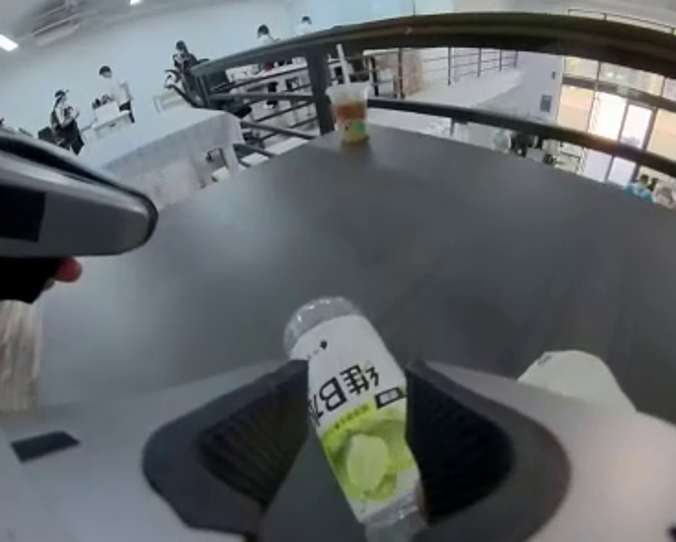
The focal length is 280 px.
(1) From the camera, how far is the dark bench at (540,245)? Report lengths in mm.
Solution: Depth: 280 mm.
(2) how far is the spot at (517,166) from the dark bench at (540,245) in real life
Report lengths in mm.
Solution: Just about 220 mm.
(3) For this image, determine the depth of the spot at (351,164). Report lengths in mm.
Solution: Somewhere near 498 mm.
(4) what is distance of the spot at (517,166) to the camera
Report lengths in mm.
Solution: 413 mm from the camera.
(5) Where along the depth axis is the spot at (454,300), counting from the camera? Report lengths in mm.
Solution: About 256 mm from the camera.
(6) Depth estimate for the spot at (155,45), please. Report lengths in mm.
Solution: 3828 mm or so.
